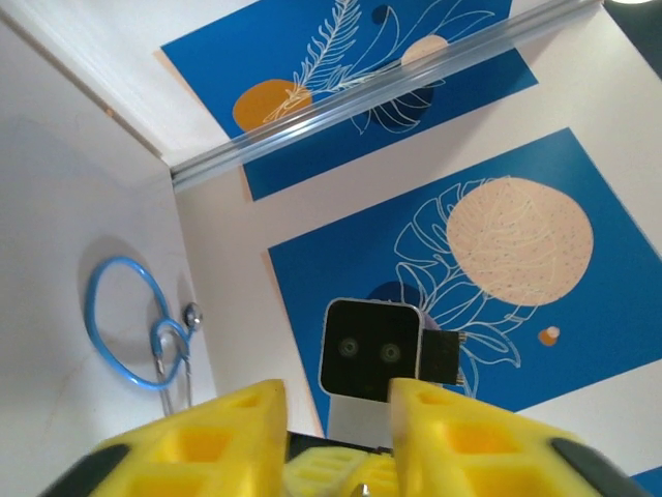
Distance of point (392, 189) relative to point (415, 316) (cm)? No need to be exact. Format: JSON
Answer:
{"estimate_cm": 64}
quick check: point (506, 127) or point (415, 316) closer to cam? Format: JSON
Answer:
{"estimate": "point (415, 316)"}
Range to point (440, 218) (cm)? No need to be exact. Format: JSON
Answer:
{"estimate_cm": 76}
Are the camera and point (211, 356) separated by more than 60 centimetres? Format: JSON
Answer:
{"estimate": true}
